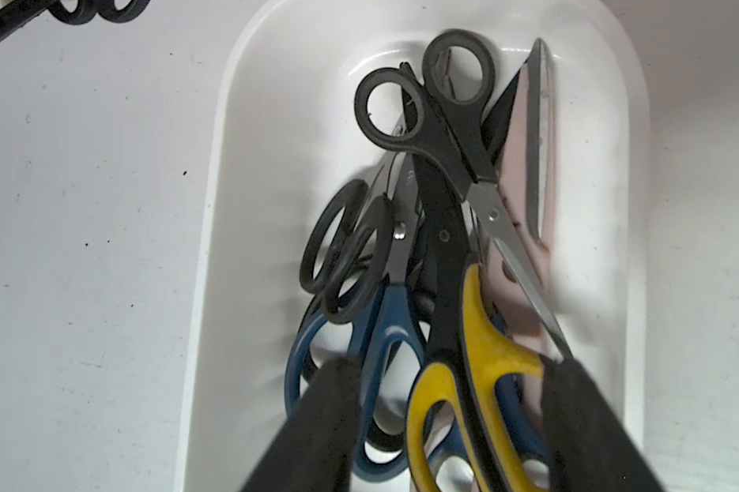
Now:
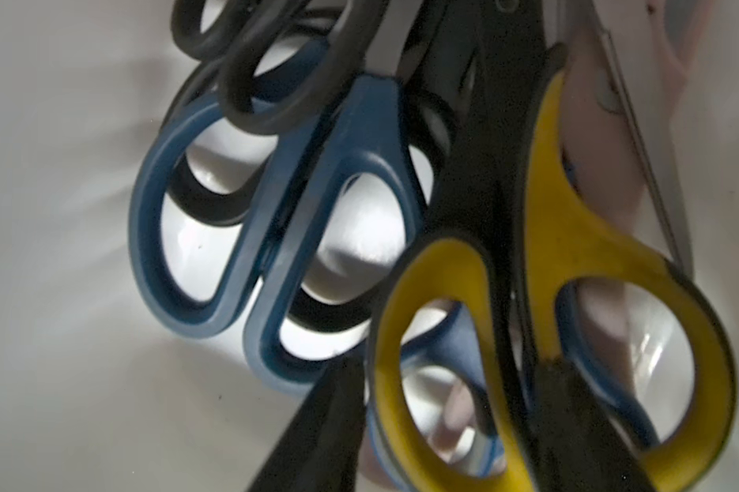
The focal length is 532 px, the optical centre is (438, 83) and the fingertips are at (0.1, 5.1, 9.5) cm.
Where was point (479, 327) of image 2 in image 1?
[448, 410]
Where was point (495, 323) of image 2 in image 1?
[464, 409]
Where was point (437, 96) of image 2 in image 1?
[426, 292]
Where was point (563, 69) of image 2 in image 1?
[480, 264]
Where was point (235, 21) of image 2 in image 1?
[328, 270]
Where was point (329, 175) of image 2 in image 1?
[379, 345]
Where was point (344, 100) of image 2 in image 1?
[381, 303]
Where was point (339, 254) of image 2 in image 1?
[396, 402]
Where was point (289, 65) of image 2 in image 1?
[353, 287]
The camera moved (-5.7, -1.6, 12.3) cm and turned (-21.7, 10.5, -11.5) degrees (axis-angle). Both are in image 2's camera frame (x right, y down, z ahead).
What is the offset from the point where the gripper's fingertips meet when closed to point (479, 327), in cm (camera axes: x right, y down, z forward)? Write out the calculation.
Same point in image 1: (448, 410)
Lens distortion: small, but non-square pixels can throw off triangulation
Estimated depth ≈ 10.3 cm
Right of the camera ≈ 0.8 cm
Down from the camera ≈ 4.4 cm
Offset = (right, down, depth) - fingertips = (0.8, 4.4, 10.3) - (0.1, 5.1, 9.5) = (0.7, -0.7, 0.8) cm
Would the fingertips close on that exact spot? maybe
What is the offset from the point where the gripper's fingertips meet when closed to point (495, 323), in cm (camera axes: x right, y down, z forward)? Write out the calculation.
Same point in image 1: (464, 409)
Lens distortion: small
Without the rotation = (464, 409) rotated by (21.7, -10.5, 11.5) degrees = (329, 168)
Parallax in x = 329 - 495 = -166 px
Pixels from centre = 329 - 438 = -109 px
Depth = (focal length · move right - pixels from centre · move ahead) / parallax = (532 · (-5.7) - (-109) · 12.3) / (-166) = (-3032.4 - (-1340.7)) / (-166) = -1691.7 / (-166) = 10.2 cm
Right of the camera ≈ 1.1 cm
Down from the camera ≈ 4.3 cm
Offset = (right, down, depth) - fingertips = (1.1, 4.3, 10.2) - (0.1, 5.1, 9.5) = (1.0, -0.8, 0.7) cm
Would the fingertips close on that exact spot? maybe
